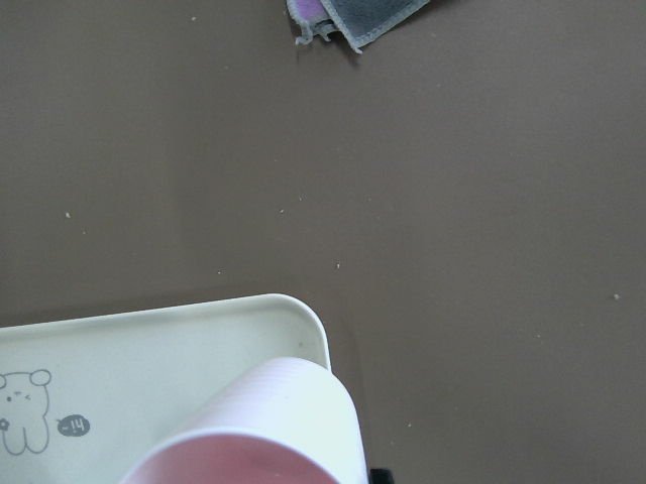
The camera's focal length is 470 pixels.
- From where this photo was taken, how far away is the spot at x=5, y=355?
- Roughly 36.0 centimeters from the viewpoint.
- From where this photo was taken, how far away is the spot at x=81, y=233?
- Roughly 34.9 centimeters from the viewpoint.
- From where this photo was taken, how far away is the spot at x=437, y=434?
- Roughly 29.3 centimeters from the viewpoint.
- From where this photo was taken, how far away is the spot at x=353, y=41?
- Roughly 29.8 centimeters from the viewpoint.
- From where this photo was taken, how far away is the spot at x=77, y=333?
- Roughly 34.6 centimeters from the viewpoint.
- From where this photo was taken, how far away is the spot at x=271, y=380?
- Roughly 18.2 centimeters from the viewpoint.
